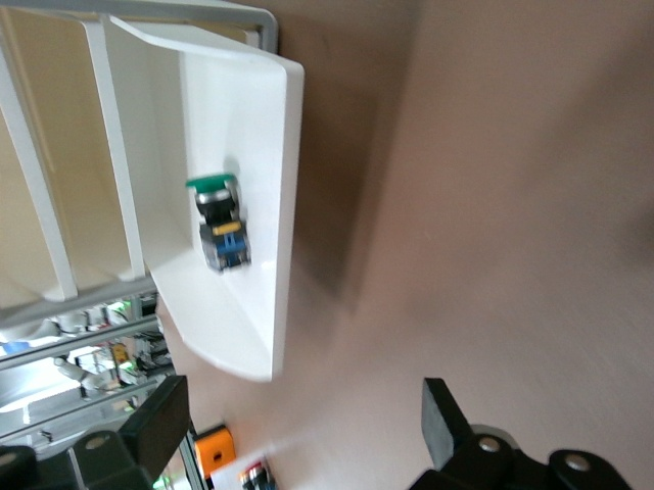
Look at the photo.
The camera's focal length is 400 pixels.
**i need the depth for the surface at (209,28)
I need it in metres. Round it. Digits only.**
0.35

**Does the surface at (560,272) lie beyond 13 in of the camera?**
No.

